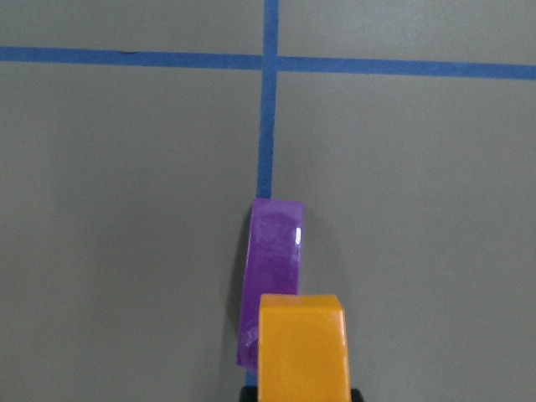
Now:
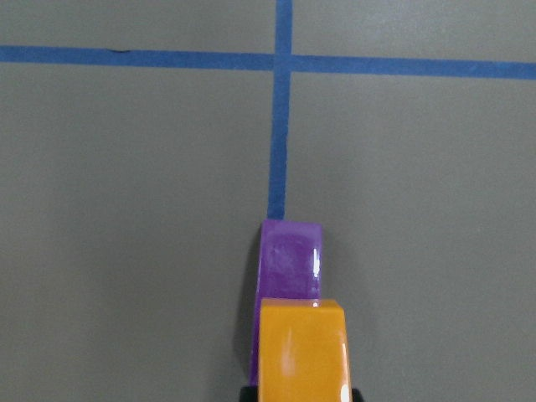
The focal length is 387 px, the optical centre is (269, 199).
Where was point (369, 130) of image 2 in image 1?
[345, 122]
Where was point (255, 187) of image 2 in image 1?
[246, 171]
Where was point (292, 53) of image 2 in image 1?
[278, 54]
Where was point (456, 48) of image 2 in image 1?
[421, 51]
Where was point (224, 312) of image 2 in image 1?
[219, 281]
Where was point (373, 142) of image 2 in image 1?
[348, 132]
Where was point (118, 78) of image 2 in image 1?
[125, 76]
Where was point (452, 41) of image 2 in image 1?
[418, 44]
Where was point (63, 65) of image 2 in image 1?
[76, 65]
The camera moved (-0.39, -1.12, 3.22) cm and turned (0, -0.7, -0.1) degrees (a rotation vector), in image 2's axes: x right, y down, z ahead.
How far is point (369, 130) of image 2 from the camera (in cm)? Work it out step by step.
Same point in image 1: (345, 122)
Lens distortion: small
Corrected for the turn = (345, 122) rotated by (0, 0.7, 0.1) degrees = (350, 122)
Disparity in x = 350 - 369 = -19 px
Pixels from centre = 350 - 269 = 81 px
Depth = (focal length · move right - pixels from centre · move ahead) / disparity = (387 · (-0.39) - 81 · 3.22) / (-19) = (-150.93 - 260.82) / (-19) = -411.75 / (-19) = 21.7 cm
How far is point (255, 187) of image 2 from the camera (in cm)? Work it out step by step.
Same point in image 1: (246, 171)
Lens distortion: small
Corrected for the turn = (246, 171) rotated by (0, 0.7, 0.1) degrees = (251, 171)
Disparity in y = 171 - 187 = -16 px
Pixels from centre = 171 - 199 = -28 px
Depth = (focal length · move down - pixels from centre · move ahead) / disparity = (387 · (-1.12) - (-28) · 3.22) / (-16) = (-433.44 - (-90.16)) / (-16) = -343.28 / (-16) = 21.5 cm
